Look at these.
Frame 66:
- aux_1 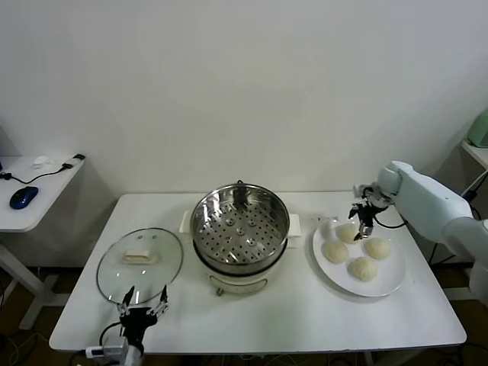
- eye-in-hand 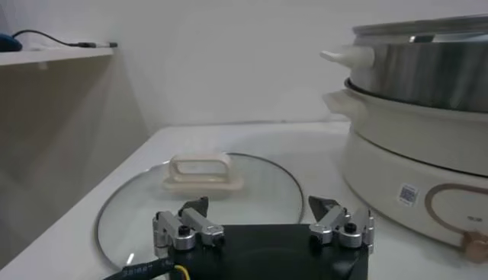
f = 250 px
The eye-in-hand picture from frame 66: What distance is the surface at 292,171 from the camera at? Relative to the camera, the surface at 292,171 sits at a depth of 42.7 centimeters.
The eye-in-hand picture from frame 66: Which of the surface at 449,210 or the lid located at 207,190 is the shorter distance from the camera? Between the surface at 449,210 and the lid located at 207,190, the lens is nearest to the surface at 449,210.
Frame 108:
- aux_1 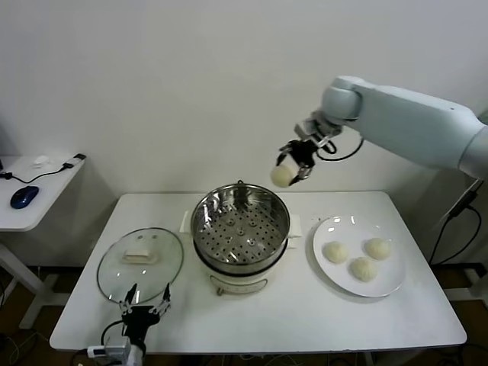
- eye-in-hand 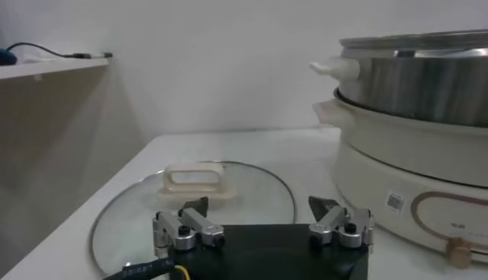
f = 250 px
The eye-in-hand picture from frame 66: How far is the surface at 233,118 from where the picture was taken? Measured from the camera, the surface at 233,118 is 66.4 centimeters away.
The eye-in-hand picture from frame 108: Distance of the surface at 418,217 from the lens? The camera is separated from the surface at 418,217 by 25.7 centimeters.
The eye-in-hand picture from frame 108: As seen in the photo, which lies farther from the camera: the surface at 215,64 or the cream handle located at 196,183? Of the two, the surface at 215,64 and the cream handle located at 196,183, the farther is the surface at 215,64.
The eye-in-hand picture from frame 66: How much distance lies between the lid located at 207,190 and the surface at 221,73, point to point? Between the lid located at 207,190 and the surface at 221,73, the distance is 35.3 centimeters.
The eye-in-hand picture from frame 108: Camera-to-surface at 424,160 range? The range from the camera to the surface at 424,160 is 24.0 centimeters.
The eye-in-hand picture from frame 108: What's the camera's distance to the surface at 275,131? The estimated depth of the surface at 275,131 from the camera is 65.3 centimeters.
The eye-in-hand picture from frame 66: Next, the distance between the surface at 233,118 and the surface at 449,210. The distance from the surface at 233,118 to the surface at 449,210 is 50.0 centimeters.
